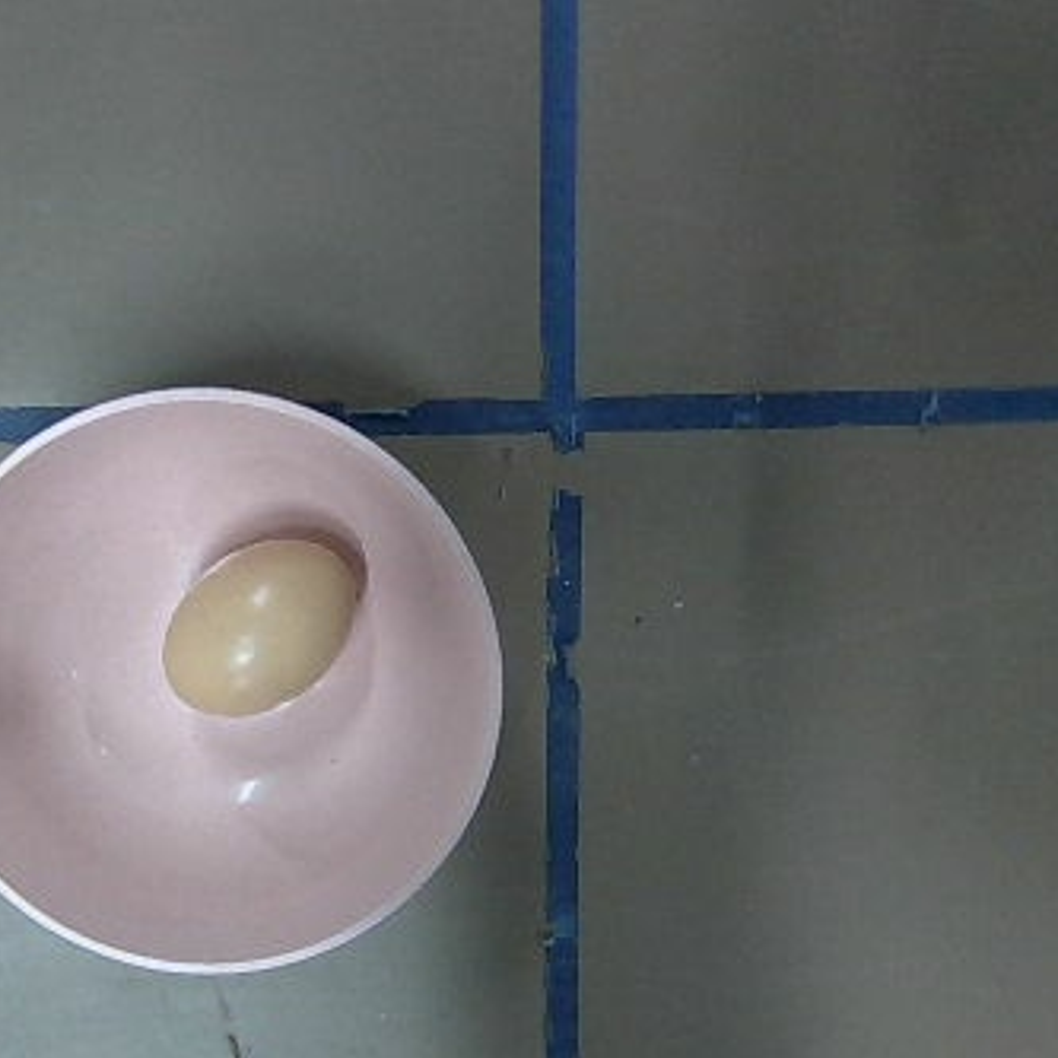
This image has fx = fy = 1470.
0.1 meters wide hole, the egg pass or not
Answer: Yes
